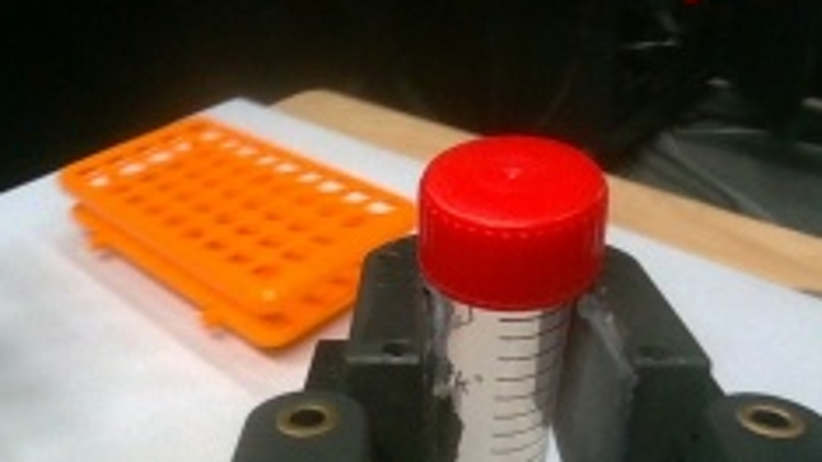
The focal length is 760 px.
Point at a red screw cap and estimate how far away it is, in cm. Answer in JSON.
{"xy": [508, 187], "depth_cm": 7.4}
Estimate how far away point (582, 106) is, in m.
1.72
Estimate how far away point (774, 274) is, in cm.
48.4
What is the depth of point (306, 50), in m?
1.65
